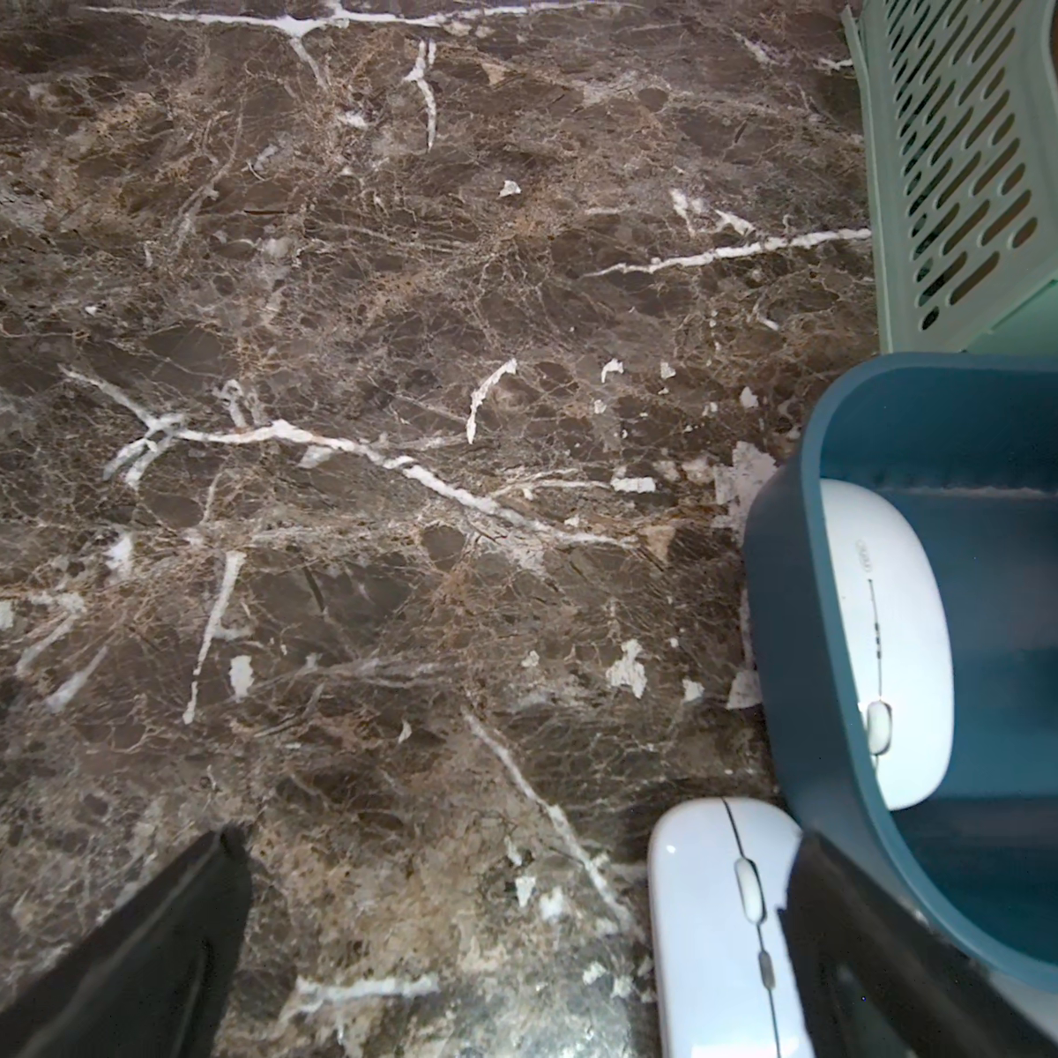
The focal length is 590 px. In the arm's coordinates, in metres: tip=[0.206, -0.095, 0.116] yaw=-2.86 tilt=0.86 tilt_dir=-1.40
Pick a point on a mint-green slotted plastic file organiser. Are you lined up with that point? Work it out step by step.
Mint-green slotted plastic file organiser: pixel (998, 270)
Going straight down, the gripper lands at: (472, 822)
Offset right in the image: about 0.186 m
Offset up in the image: about 0.172 m
Image right, in the arm's axes = (cos(yaw), sin(yaw)) = (cos(-2.86), sin(-2.86)) = (-0.961, -0.278)
Image up, in the arm's axes = (-sin(yaw), cos(yaw)) = (0.278, -0.961)
Move = offset right * image right + offset up * image up = 0.186 * (-0.961, -0.278) + 0.172 * (0.278, -0.961) = (-0.131, -0.217) m
New position = tip + move = (0.206, -0.095) + (-0.131, -0.217) = (0.075, -0.312) m
Distance to move = sqrt((-0.131)^2 + (-0.217)^2) = 0.253 m
Lined up (within 0.02 m)? 0.253 >= 0.02, so no
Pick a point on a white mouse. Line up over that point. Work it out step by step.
White mouse: pixel (886, 582)
Going straight down, the gripper lands at: (472, 822)
Offset right in the image: about 0.135 m
Offset up in the image: about 0.067 m
Image right, in the arm's axes = (cos(yaw), sin(yaw)) = (cos(-2.86), sin(-2.86)) = (-0.961, -0.278)
Image up, in the arm's axes = (-sin(yaw), cos(yaw)) = (0.278, -0.961)
Move = offset right * image right + offset up * image up = 0.135 * (-0.961, -0.278) + 0.067 * (0.278, -0.961) = (-0.111, -0.102) m
New position = tip + move = (0.206, -0.095) + (-0.111, -0.102) = (0.095, -0.197) m
Distance to move = sqrt((-0.111)^2 + (-0.102)^2) = 0.151 m
Already lined up (within 0.02 m)? 0.151 >= 0.02, so no
